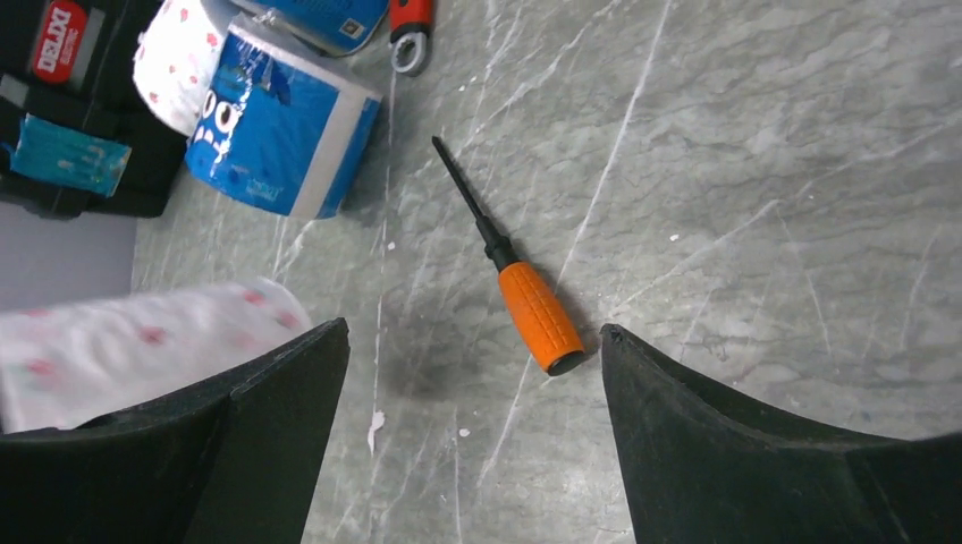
The screwdriver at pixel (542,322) sideways from the fingers: how far, in metres?
right 0.033 m

how far ahead along the gripper direction is the white paper towel roll at pixel (182,40)
Use metres.
around 0.294 m

Determine the left-right offset of the white paper towel roll at pixel (182,40) from the fingertips. Use metres.
left 0.233 m

What advance is still needed to bring the fingertips level with the screwdriver, in metres?
around 0.061 m

